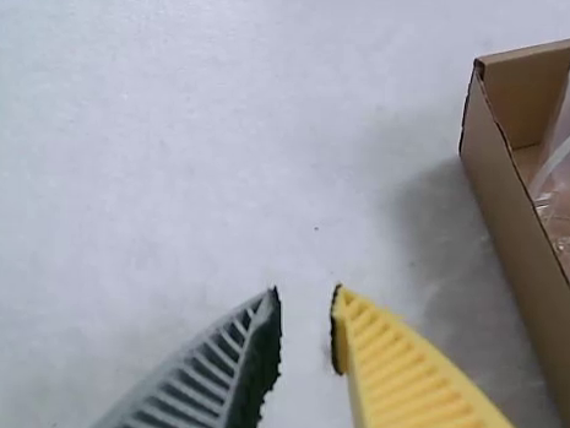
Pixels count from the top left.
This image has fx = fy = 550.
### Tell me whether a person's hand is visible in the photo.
No, there isn't one.

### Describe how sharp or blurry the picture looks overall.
The picture looks somewhat soft and grainy, with little fine detail.

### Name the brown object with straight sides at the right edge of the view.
An open cardboard box

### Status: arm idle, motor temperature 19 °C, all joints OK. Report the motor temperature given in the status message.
19 °C

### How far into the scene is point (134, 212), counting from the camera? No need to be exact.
23 centimeters

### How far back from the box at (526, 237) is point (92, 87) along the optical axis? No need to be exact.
10 centimeters

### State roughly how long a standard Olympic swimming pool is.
A standard Olympic swimming pool is 50 metres long.

